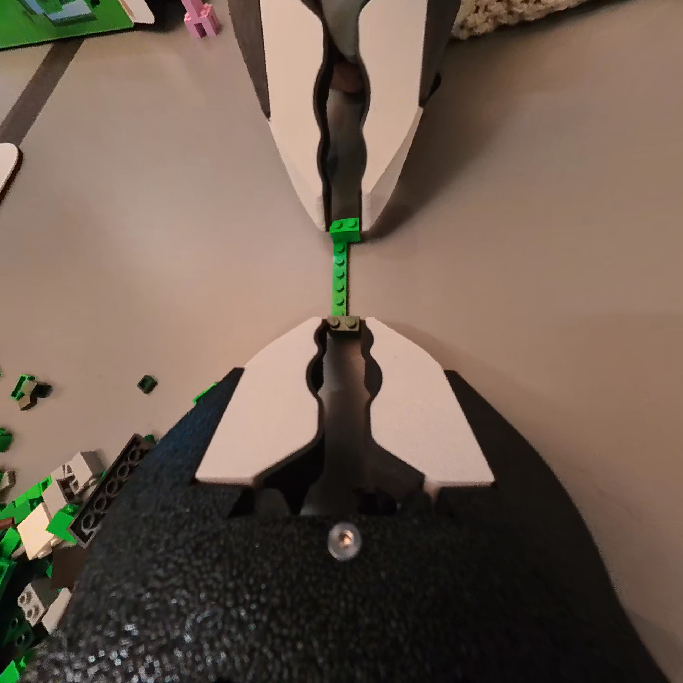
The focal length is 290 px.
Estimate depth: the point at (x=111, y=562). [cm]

5.0 centimetres.

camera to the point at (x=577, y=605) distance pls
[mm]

45 millimetres.

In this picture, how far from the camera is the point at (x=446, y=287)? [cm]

14.6 centimetres.

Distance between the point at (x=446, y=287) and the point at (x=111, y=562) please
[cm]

15.0 centimetres.

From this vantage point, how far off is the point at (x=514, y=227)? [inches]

5.8 inches.

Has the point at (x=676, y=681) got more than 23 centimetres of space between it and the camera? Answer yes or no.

No.

